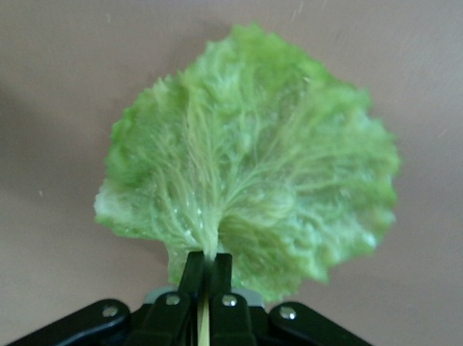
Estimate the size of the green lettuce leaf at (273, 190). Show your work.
Actual span ~ 11.5 cm
Opposite edges: (148, 90), (355, 255)
Span in the image = sqrt((355 - 148)**2 + (255 - 90)**2) = 265 px
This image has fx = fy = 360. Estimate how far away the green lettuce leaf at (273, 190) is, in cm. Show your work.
Distance = focal length * actual span / span in the image = 360 * 11.5 / 265 = 15.6 cm
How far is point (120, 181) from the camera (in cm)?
15.7
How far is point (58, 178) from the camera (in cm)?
17.6
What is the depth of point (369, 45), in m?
0.142
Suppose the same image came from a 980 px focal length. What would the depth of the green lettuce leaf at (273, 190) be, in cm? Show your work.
Distance = focal length * actual span / span in the image = 980 * 11.5 / 265 = 42.5 cm
